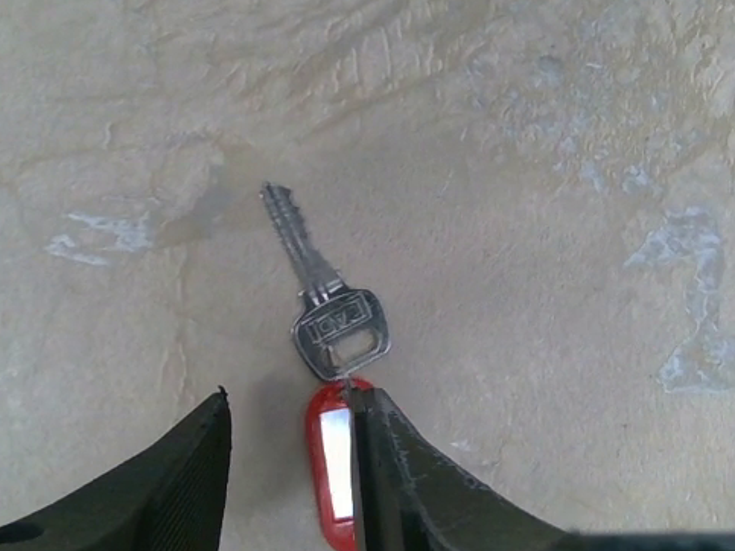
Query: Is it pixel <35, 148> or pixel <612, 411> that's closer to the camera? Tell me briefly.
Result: That's pixel <35, 148>.
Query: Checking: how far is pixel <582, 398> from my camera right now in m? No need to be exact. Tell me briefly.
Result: Close to 0.19 m.
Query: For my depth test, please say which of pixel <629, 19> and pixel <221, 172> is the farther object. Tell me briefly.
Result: Pixel <629, 19> is the farther one.
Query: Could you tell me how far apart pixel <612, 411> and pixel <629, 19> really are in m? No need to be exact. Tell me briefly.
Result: About 0.11 m, straight-line.
